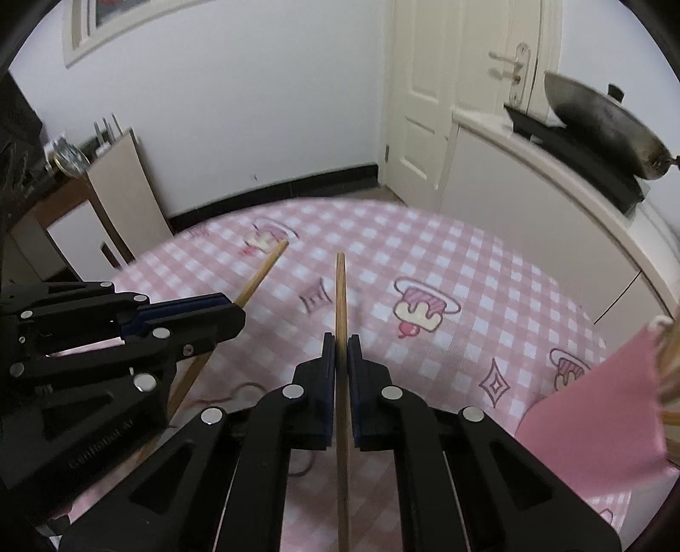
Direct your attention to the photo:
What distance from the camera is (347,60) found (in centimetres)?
104.4

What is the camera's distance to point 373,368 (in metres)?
0.096

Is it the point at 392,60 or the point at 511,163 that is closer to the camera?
the point at 511,163

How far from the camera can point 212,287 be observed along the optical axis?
20.2 centimetres

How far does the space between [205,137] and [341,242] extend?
4.294 feet

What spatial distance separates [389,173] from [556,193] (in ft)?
4.600

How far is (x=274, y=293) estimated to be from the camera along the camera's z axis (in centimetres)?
19.8

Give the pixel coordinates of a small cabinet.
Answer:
(114, 199)

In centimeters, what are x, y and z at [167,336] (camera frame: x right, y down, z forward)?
(-6.4, 2.2, 8.1)

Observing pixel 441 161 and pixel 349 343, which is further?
pixel 441 161

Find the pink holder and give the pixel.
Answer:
[595,403]

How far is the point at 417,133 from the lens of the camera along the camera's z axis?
1.157 m

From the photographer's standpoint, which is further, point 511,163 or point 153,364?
point 511,163

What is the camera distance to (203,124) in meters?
1.046

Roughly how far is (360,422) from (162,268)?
9.37 inches

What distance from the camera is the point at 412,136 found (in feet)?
3.952

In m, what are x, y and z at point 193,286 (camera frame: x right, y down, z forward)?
(-0.125, 0.009, 0.203)

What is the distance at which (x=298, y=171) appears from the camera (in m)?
1.474

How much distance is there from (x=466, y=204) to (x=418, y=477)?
1.584ft
